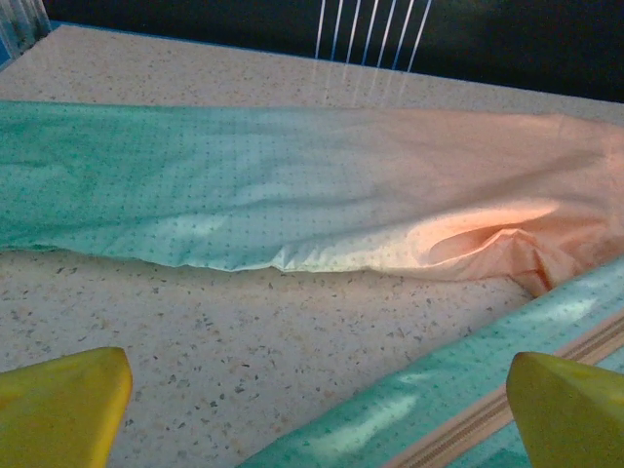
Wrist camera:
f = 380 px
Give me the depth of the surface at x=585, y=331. 7.8 inches
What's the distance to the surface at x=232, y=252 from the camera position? 8.2 inches
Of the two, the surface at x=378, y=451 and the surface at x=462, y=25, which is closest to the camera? the surface at x=378, y=451
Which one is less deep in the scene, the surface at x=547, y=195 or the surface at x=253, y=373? the surface at x=253, y=373
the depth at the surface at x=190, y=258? 7.8 inches
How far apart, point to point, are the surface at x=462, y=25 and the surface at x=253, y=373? 16.7 inches
